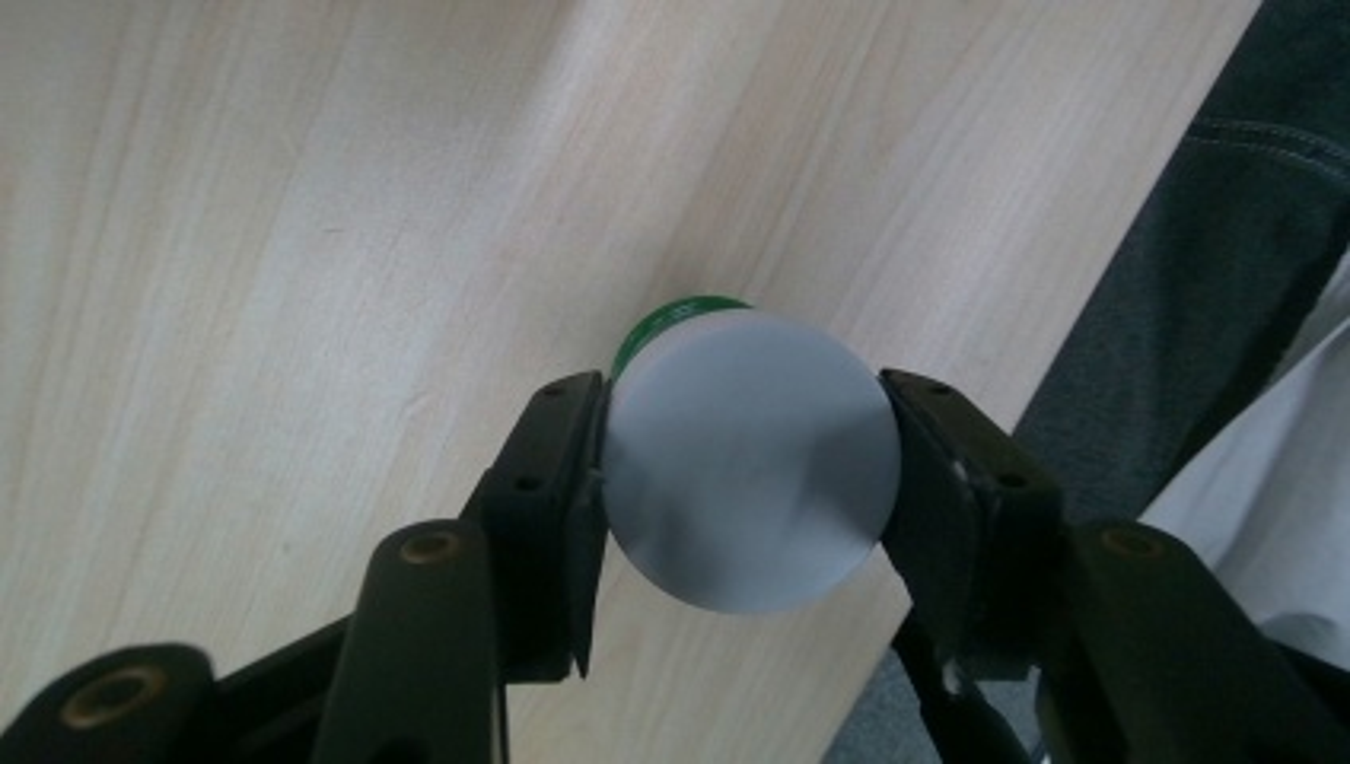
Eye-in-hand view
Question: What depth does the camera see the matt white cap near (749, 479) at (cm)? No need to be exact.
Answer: It's about 9 centimeters away.

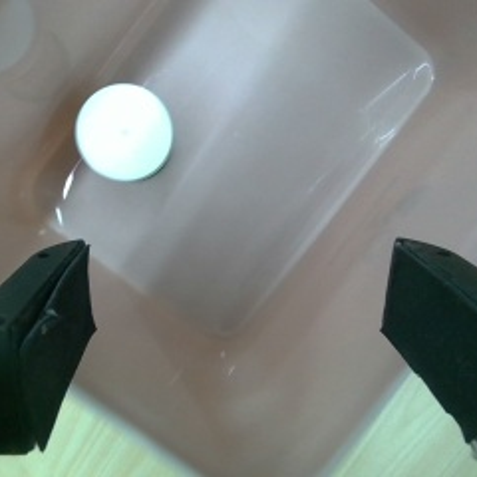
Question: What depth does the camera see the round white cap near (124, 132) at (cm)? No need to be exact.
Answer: It's about 18 centimeters away.

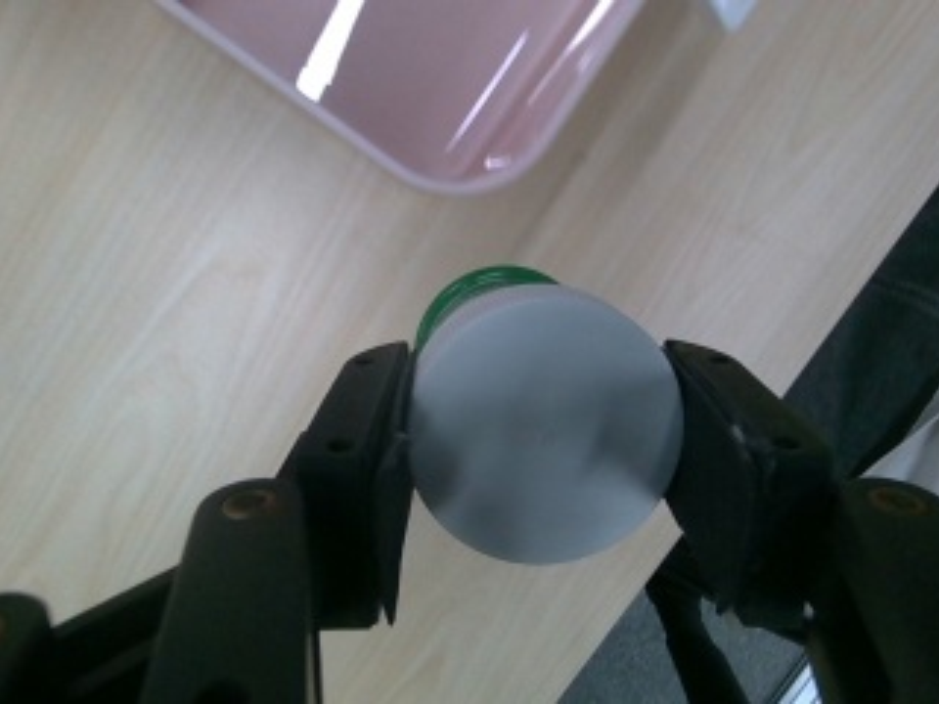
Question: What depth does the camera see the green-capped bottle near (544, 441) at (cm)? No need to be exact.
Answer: It's about 9 centimeters away.

